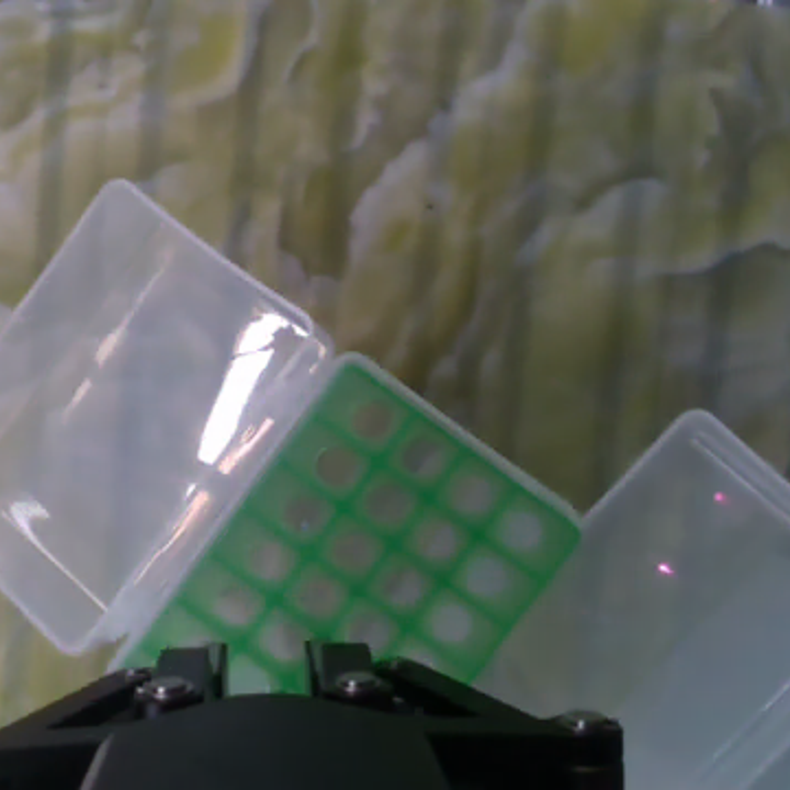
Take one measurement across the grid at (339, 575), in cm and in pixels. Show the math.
Physical size ≈ 8.3 cm
Edges: (241, 505), (476, 674)
Size in the image = sqrt((476 - 241)^2 + (674 - 505)^2) = 289 px
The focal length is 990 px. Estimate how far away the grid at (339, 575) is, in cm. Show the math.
Distance from the camera = focal length * physical size / size in the image = 990 * 8.3 / 289 = 28.4 cm
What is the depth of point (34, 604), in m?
0.423
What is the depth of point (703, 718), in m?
0.413
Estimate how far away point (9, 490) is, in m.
0.418
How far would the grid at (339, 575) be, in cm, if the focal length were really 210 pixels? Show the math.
Distance from the camera = focal length * physical size / size in the image = 210 * 8.3 / 289 = 6.0 cm
